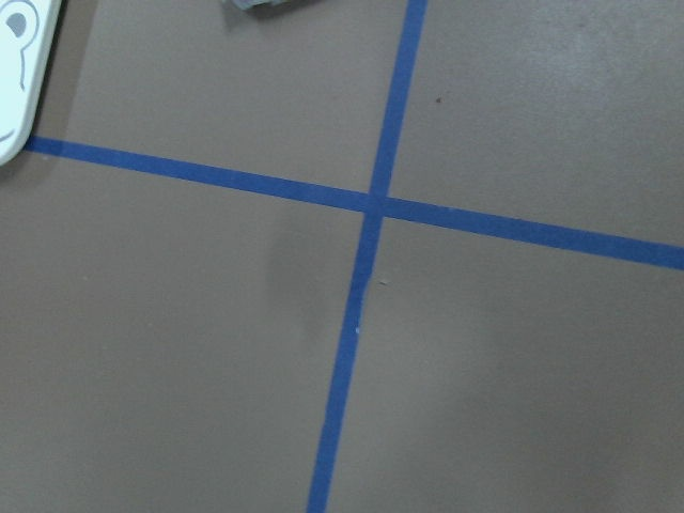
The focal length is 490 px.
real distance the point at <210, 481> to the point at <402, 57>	24.5 cm.
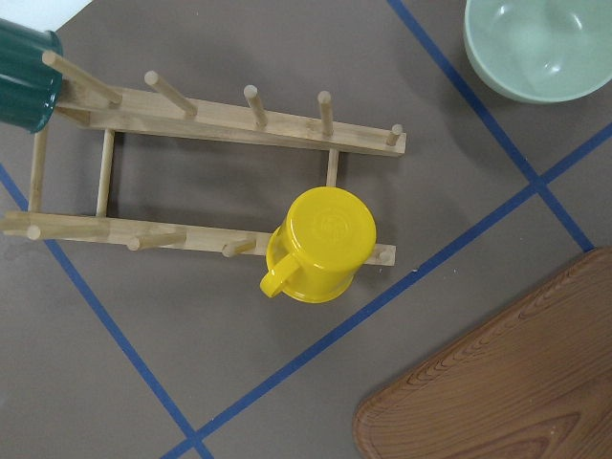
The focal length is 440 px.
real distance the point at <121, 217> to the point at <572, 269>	41.9 cm.
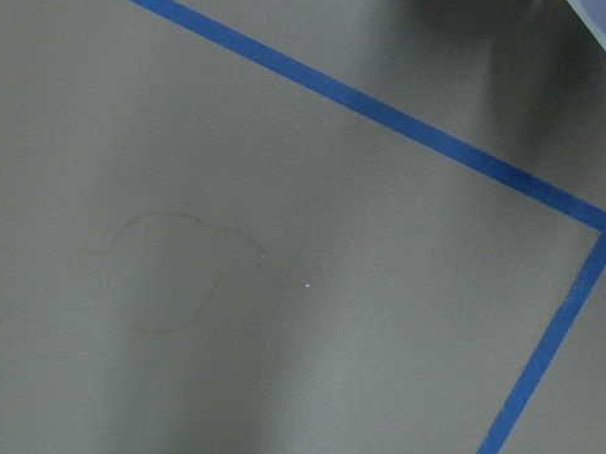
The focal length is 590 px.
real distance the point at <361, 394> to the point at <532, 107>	16.9 cm.
